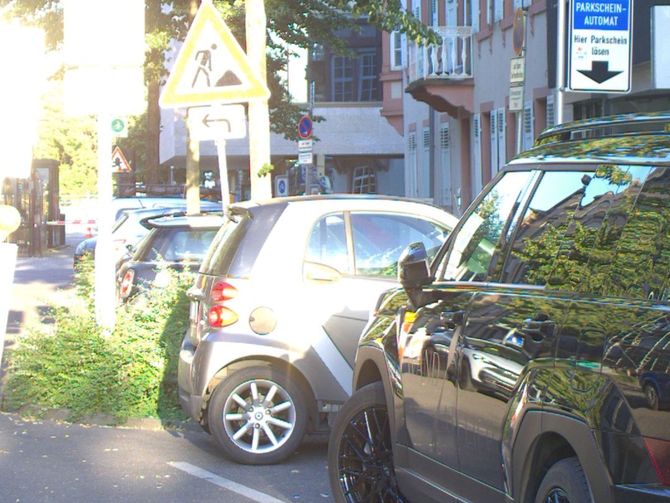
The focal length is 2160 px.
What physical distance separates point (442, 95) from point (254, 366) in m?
29.3

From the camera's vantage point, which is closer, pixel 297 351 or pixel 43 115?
pixel 297 351

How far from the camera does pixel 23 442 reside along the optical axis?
1389 centimetres

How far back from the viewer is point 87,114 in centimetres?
1607

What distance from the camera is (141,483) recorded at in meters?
11.7

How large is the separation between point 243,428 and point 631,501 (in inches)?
254

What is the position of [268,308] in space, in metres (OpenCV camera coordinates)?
(-0.38, 0.33, 12.40)

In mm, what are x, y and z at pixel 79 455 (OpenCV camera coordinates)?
(-1543, 1226, 13039)

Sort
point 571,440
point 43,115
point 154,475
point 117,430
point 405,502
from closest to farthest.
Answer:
point 571,440 < point 405,502 < point 154,475 < point 117,430 < point 43,115

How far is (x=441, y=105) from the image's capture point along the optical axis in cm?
4677

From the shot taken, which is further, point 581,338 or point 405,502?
point 405,502

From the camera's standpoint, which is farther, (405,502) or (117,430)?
(117,430)

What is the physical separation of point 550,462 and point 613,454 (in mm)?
866

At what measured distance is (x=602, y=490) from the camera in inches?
248

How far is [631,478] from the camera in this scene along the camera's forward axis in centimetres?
590

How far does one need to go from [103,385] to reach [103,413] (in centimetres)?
28

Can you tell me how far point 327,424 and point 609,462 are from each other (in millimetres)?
6265

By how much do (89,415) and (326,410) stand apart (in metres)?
3.54

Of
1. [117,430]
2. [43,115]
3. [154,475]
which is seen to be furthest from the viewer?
[43,115]

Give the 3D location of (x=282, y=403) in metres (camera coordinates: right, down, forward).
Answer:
(-0.30, 0.86, 12.35)

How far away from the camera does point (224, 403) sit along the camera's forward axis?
1230 cm

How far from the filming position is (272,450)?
12359 mm

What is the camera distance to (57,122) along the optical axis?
54.4ft
